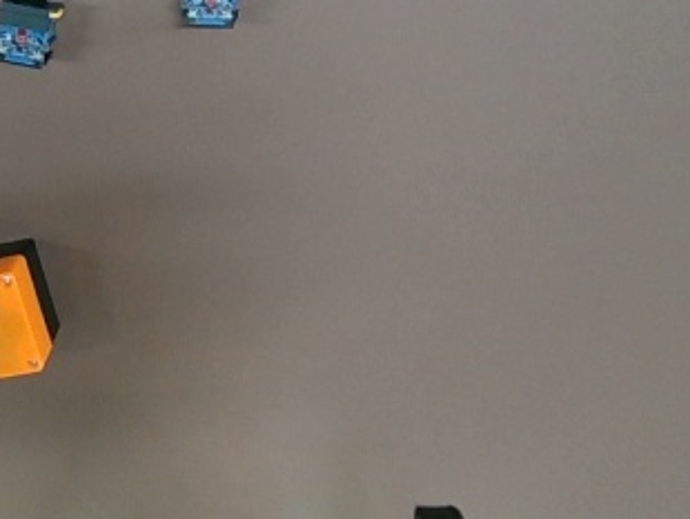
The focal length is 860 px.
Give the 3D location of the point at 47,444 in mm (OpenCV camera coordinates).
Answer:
(-243, 152, 687)

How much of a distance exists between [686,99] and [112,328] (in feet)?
1.45

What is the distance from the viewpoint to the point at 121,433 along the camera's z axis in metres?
0.69

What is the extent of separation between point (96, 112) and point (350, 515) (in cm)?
39.7

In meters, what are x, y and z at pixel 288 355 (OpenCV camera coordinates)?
(-0.046, 0.074, 0.674)

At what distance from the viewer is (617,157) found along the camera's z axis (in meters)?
0.64

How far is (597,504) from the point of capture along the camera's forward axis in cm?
76.0

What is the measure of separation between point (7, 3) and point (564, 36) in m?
0.37

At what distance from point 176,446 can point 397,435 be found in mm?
178

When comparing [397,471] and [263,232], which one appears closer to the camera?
[263,232]

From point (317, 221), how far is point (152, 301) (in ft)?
0.46

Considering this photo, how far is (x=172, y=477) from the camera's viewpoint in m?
0.71

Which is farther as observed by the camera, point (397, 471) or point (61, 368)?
point (397, 471)

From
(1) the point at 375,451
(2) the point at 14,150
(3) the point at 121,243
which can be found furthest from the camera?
(1) the point at 375,451

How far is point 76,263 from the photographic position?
62.5cm

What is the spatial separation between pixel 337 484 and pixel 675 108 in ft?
1.27

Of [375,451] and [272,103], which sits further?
[375,451]

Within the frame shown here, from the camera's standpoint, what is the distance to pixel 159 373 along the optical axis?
0.67 metres

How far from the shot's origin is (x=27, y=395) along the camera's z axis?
0.67 metres

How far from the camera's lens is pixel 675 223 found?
0.66 meters

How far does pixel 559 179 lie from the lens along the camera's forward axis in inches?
25.07

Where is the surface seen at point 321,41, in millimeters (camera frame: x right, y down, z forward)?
(-17, -147, 578)

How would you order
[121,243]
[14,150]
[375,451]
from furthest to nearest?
[375,451] → [121,243] → [14,150]
